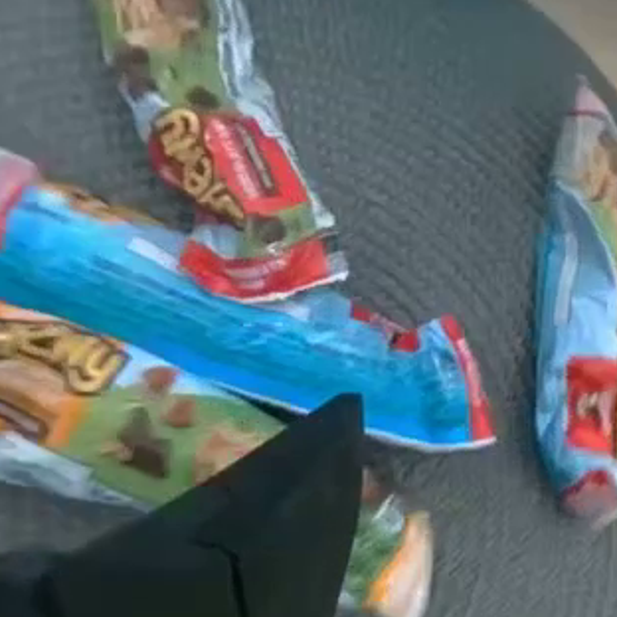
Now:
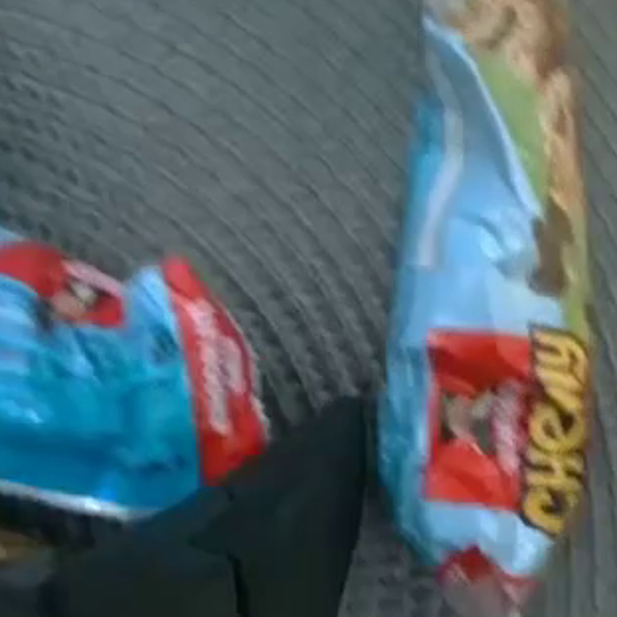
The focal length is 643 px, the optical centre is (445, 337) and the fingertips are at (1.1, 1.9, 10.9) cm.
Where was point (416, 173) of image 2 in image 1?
[545, 265]
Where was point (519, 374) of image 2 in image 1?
[613, 382]
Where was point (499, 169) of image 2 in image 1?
[604, 271]
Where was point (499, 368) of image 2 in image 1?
[603, 379]
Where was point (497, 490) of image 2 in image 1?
[604, 444]
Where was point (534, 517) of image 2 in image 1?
out of view
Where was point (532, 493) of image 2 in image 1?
out of view
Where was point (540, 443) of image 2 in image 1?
out of view
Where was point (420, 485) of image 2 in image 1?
[566, 441]
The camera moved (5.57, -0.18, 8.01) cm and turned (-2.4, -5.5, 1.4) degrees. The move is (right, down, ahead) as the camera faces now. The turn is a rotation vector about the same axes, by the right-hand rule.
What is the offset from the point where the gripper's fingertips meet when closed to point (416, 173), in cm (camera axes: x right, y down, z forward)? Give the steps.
In image 1: (545, 265)
Lens distortion: small
With the camera's turn undone = (545, 265) rotated by (2.4, 5.5, -1.4) degrees = (608, 233)
Shift in x = 608 − 416 = 192 px
Pixels from centre = 608 − 445 = 163 px
Depth = (focal length × move right − pixels from centre × move ahead) ÷ shift = (643 × 5.57 − 163 × 8.01) ÷ 192 = (3581.51 − 1305.63) ÷ 192 = 2275.88 ÷ 192 = 11.9 cm
Right of the camera = (x − centre x) × depth ÷ focal length = (416 − 445) × 11.9 ÷ 643 = -0.5 cm
Down from the camera = (y − centre y) × depth ÷ focal length = (173 − 337) × 11.9 ÷ 643 = -3.0 cm
From the fingertips = (right, down, depth) − fingertips = (-0.5, -3.0, 11.9) − (1.1, 1.9, 10.9) = (-1.6, -4.9, 1.0) cm
Between the fingers? no
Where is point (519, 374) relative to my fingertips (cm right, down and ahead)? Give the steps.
In image 1: (613, 382)
Lens distortion: small
With the camera's turn undone = (613, 382) rotated by (2.4, 5.5, -1.4) degrees = (681, 351)
Shift in x = 681 − 519 = 162 px
Pixels from centre = 681 − 445 = 236 px
Depth = (focal length × move right − pixels from centre × move ahead) ÷ shift = (643 × 5.57 − 236 × 8.01) ÷ 162 = (3581.51 − 1890.36) ÷ 162 = 1691.15 ÷ 162 = 10.4 cm
Right of the camera = (x − centre x) × depth ÷ focal length = (519 − 445) × 10.4 ÷ 643 = 1.2 cm
Down from the camera = (y − centre y) × depth ÷ focal length = (374 − 337) × 10.4 ÷ 643 = 0.6 cm
From the fingertips = (right, down, depth) − fingertips = (1.2, 0.6, 10.4) − (1.1, 1.9, 10.9) = (0.1, -1.3, -0.5) cm
Between the fingers? maybe
